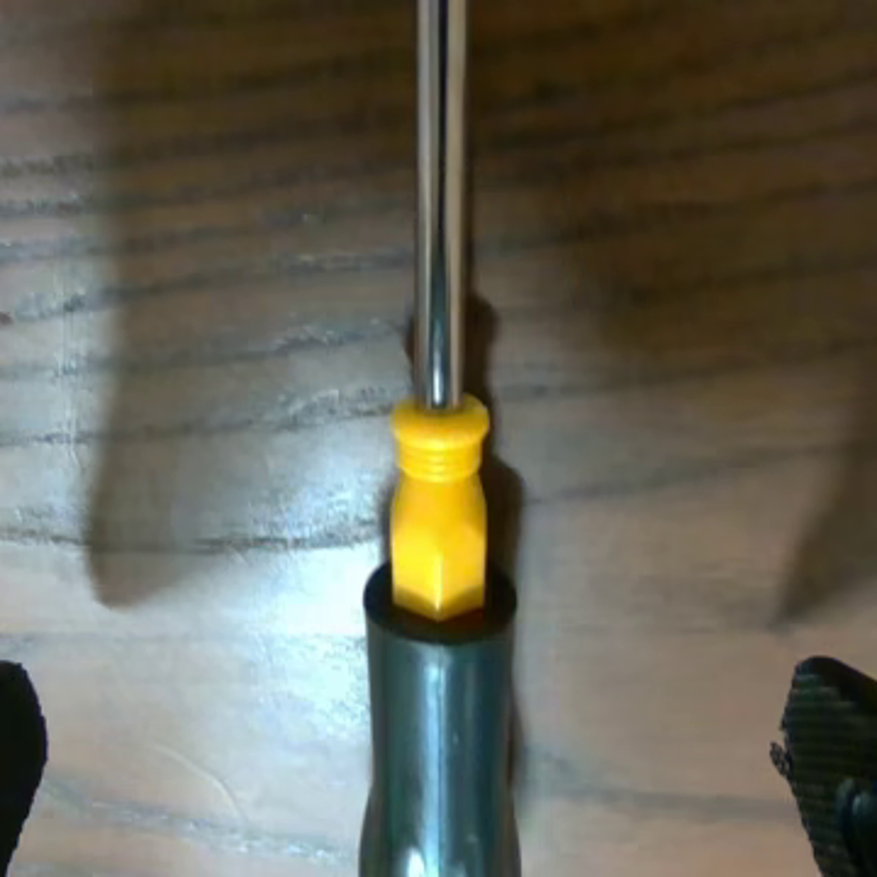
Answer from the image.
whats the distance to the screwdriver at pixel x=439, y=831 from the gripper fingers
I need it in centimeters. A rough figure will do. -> I'd put it at 2 cm.
